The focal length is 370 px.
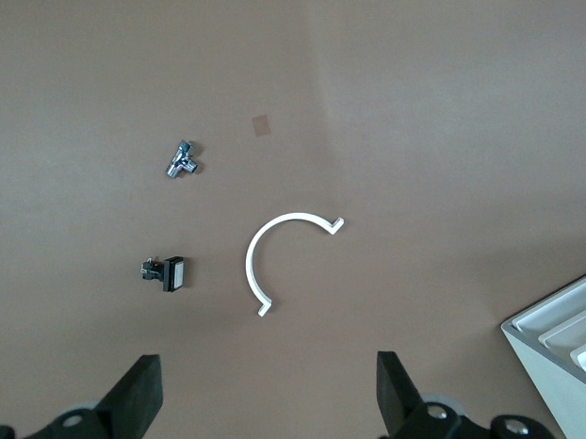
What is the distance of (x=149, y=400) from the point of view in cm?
13.8

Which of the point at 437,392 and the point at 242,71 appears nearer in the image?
the point at 242,71

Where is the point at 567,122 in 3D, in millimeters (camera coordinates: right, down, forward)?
(425, -149, 560)

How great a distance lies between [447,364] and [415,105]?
423mm

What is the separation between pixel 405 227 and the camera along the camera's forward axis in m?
0.578

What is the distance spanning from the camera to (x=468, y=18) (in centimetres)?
54.6

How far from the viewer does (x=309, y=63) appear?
1.817ft

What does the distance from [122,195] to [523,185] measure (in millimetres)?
632

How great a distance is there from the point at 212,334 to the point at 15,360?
0.334 metres

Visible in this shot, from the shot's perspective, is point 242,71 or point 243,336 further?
point 243,336

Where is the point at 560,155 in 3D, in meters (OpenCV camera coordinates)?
(0.417, -0.099, 0.565)

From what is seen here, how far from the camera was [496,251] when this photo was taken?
22.85 inches

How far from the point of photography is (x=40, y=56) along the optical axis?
55.5 centimetres

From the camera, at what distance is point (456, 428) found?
0.097 m

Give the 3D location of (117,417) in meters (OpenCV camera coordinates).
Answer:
(-0.056, 0.063, 0.115)

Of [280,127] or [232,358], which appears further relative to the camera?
[232,358]

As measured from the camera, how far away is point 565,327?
19.60 inches

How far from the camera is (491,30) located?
54.7 centimetres

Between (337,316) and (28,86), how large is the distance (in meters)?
0.602

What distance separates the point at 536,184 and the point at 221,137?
0.499 meters

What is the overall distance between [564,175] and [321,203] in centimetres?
38.4
